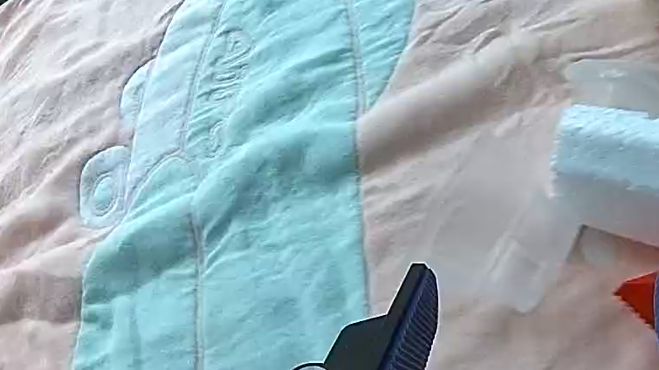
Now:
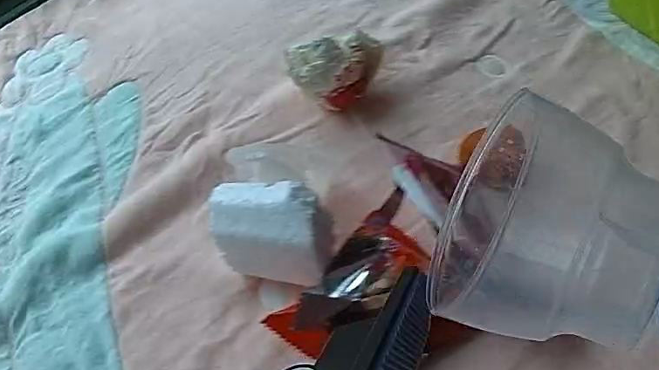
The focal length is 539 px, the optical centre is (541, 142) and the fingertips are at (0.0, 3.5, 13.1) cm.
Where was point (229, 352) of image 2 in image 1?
[534, 317]
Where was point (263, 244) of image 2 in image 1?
[634, 192]
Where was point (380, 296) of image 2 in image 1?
out of view
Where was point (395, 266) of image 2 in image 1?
out of view
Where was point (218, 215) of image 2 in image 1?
[571, 145]
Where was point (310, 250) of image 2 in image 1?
out of view
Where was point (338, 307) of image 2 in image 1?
out of view
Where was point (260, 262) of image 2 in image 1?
[612, 212]
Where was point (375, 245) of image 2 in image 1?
out of view
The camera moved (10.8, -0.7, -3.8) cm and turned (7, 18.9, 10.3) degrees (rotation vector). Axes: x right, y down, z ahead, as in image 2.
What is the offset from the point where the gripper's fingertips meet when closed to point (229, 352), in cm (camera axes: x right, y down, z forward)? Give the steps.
Match in image 1: (534, 317)
Lens distortion: too large to triangulate
Depth by eye ≈ 23.0 cm
Right of the camera ≈ -16.2 cm
Down from the camera ≈ 10.9 cm
From the fingertips = (right, down, depth) − fingertips = (-16.2, 10.9, 23.0) − (0.0, 3.5, 13.1) = (-16.2, 7.4, 9.9) cm
Between the fingers? no
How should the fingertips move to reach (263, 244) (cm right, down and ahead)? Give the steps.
Match in image 1: (634, 192)
Lens distortion: too large to triangulate
Depth by eye ≈ 22.6 cm
Right of the camera ≈ -13.1 cm
Down from the camera ≈ 4.8 cm
From the fingertips = (right, down, depth) − fingertips = (-13.1, 4.8, 22.6) − (0.0, 3.5, 13.1) = (-13.1, 1.3, 9.5) cm
Between the fingers? no
